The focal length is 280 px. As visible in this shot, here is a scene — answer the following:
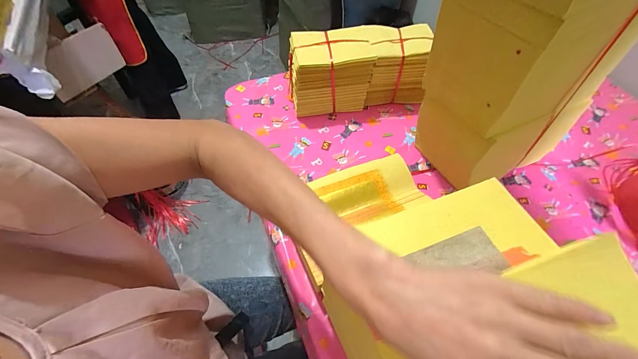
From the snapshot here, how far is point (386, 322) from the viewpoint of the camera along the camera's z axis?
7.37 inches

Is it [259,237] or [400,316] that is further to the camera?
[259,237]

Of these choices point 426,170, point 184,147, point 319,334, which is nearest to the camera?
point 184,147

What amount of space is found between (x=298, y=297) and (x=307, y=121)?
381 millimetres

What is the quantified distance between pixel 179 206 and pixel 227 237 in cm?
28.6

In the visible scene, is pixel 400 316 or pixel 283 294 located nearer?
pixel 400 316

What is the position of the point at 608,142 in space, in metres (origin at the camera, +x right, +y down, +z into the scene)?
(0.657, -0.083, 0.645)

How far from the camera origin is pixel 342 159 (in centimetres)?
60.5

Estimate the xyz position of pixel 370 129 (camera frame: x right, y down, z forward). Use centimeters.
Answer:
(11.7, -11.4, 64.8)

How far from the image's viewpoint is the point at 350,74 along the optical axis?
58.9 cm

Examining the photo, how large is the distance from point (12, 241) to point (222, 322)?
14.02 inches

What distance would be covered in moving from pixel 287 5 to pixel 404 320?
159.9cm

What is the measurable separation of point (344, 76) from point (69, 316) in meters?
0.551

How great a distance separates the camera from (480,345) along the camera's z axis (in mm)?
153

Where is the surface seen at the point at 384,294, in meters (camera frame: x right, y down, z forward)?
(0.044, 0.077, 0.191)

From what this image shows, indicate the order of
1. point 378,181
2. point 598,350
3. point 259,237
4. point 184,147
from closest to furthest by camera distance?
point 598,350
point 184,147
point 378,181
point 259,237

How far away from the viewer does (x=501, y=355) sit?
0.149 meters

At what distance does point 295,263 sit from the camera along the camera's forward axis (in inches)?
18.70

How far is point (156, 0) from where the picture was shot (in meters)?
2.067

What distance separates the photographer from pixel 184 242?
4.104 ft

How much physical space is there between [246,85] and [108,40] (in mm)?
732

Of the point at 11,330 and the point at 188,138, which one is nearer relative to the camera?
the point at 11,330

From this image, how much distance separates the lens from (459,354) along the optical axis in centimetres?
15.6
